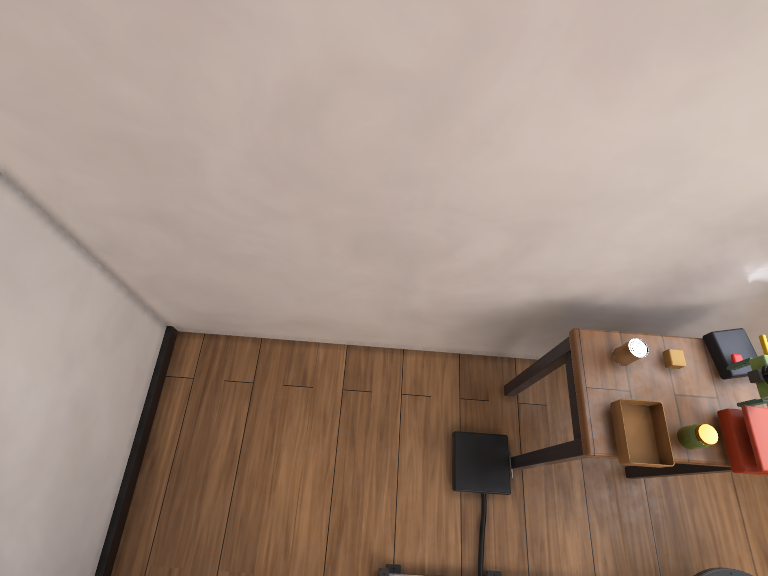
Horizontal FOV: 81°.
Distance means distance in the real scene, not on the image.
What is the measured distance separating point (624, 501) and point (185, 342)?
2150mm

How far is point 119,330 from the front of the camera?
1735 mm

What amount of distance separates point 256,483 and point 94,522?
59.1 cm

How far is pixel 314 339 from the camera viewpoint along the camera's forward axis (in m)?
2.18

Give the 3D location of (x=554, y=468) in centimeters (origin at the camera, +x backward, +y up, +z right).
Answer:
(-203.0, -81.7, 77.2)

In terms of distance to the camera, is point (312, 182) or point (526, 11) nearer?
point (526, 11)

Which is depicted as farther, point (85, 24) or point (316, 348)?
point (316, 348)

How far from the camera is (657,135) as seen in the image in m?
0.89

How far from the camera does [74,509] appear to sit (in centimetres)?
154.7

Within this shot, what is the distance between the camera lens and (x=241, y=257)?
146.5cm

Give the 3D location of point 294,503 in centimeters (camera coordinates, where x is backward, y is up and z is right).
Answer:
(-190.8, -91.7, -38.1)

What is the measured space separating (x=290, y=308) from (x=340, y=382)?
506 millimetres

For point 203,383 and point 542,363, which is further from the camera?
point 203,383

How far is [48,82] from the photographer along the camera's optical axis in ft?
2.85

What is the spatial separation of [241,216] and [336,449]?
121.1 cm

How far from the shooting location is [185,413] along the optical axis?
2038 millimetres

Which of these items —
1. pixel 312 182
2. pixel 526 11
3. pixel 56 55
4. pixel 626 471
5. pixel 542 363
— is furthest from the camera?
pixel 626 471

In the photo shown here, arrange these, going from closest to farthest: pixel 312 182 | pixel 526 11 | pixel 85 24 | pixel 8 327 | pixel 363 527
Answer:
pixel 526 11, pixel 85 24, pixel 312 182, pixel 8 327, pixel 363 527

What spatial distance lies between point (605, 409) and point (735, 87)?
3.060 feet

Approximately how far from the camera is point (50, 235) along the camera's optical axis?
1326 mm

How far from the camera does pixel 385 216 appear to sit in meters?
1.20

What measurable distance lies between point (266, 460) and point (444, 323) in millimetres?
987

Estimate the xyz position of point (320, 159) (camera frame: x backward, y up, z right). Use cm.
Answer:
(-101.6, 29.1, -14.4)
